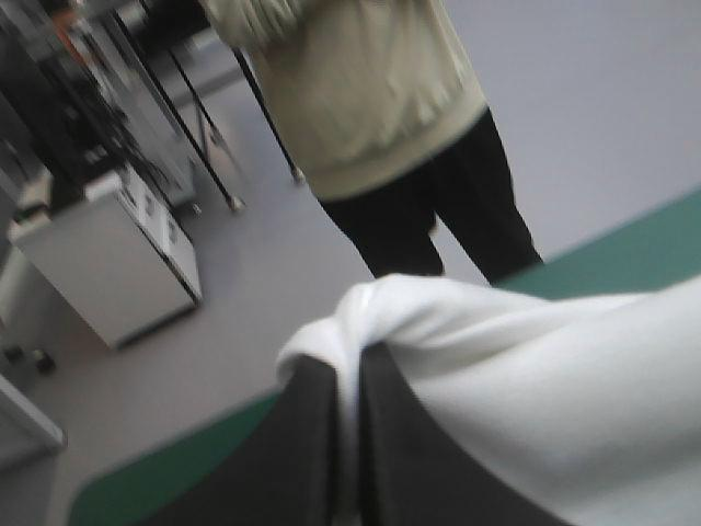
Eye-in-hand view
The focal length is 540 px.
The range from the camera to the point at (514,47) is 293cm.
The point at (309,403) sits 9cm from the camera.
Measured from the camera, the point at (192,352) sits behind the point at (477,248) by 98cm.
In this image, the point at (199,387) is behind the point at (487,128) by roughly 95cm.
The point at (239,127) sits 358cm from the camera.
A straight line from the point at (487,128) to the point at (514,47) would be 216cm long.
